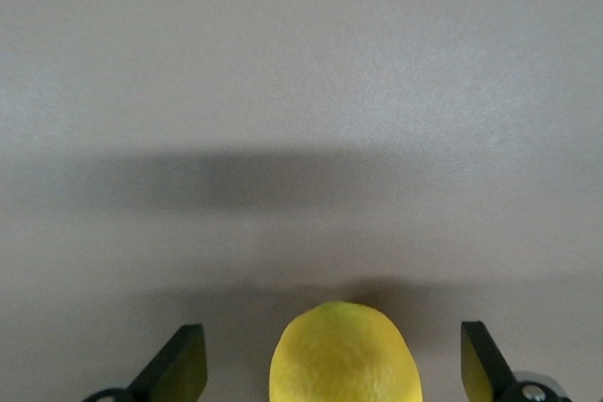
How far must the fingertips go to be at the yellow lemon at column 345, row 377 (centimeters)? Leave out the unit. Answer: 1.8
